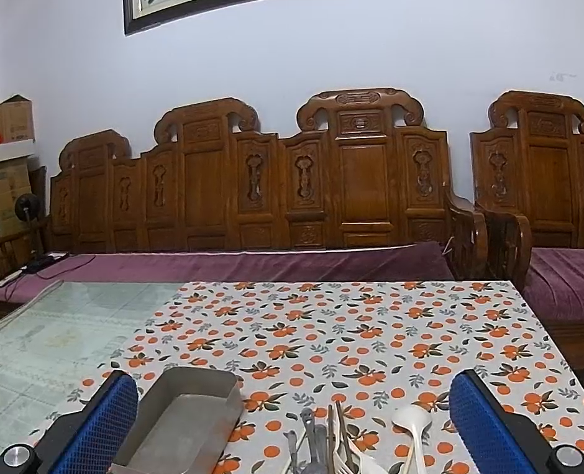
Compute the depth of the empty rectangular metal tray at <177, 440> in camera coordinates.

451 mm.

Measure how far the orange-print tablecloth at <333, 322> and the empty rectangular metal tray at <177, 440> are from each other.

391 mm.

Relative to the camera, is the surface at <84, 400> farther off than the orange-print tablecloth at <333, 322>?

Nope.

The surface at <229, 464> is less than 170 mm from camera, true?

Nope.

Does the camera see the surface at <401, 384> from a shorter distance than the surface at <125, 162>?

Yep.

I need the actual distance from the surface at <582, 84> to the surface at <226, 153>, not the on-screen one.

1664 mm.

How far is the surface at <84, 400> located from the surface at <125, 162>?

1525 mm.

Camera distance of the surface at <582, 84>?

1237 mm.

